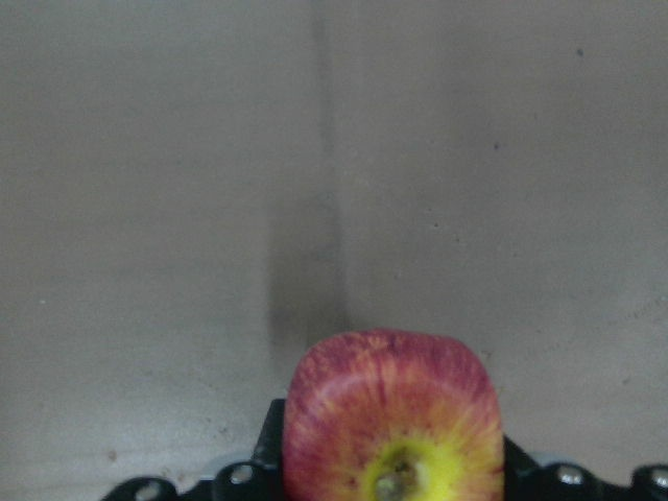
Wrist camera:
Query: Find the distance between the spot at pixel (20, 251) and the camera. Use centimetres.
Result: approximately 17.0 centimetres
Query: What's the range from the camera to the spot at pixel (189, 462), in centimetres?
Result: approximately 17.2 centimetres
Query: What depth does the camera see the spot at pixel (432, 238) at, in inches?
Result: approximately 7.0 inches
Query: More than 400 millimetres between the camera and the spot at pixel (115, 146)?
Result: no
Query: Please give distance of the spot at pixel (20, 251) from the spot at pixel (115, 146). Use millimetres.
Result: approximately 50 millimetres
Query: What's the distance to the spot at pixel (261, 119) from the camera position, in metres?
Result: approximately 0.174 metres
